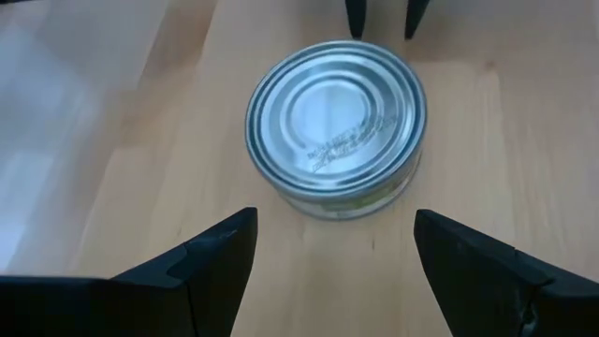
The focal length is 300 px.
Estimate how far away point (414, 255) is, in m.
0.10
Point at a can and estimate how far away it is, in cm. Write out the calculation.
Pixel: (335, 122)
Edge pixels: (245, 130), (424, 130)
Span in pixels = 424 - 245 = 179 px
True span ~ 7.5 cm
Distance from the camera = focal length * true span / span in pixels = 300 * 7.5 / 179 = 12.6 cm
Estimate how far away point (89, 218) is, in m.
0.19
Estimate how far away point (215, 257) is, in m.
0.07
